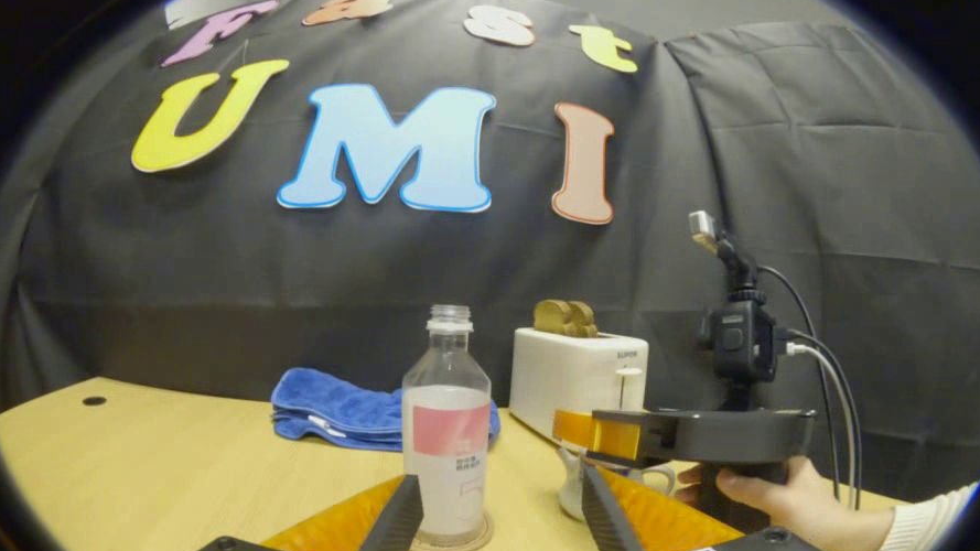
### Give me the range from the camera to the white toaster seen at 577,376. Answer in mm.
450 mm

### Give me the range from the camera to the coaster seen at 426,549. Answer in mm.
225 mm

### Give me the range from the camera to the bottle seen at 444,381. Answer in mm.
224 mm

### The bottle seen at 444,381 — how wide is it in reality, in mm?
59 mm

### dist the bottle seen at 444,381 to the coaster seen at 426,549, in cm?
16.2 cm

